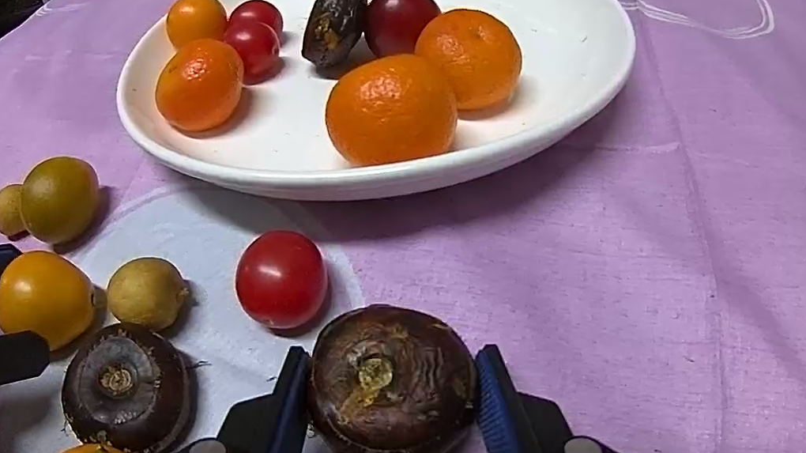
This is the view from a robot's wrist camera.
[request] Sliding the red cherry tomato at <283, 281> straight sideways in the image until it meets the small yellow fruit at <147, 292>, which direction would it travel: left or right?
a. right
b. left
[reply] b
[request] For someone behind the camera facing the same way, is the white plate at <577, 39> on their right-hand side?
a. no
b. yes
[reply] b
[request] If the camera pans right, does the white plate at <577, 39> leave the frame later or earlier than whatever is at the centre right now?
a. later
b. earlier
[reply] a
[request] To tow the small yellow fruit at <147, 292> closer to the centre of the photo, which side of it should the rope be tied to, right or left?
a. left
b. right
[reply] b
